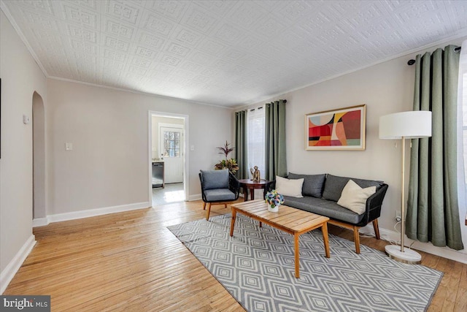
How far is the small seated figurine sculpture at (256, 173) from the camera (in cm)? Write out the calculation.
Edge pixels: (254, 165), (256, 182)
Physical size ≈ 36.0 cm
Size in the image = sqrt((256 - 254)^2 + (182 - 165)^2) = 17 px
Focal length ≈ 190 px
Depth = focal length * physical size / size in the image = 190 * 36.0 / 17 = 402.4 cm
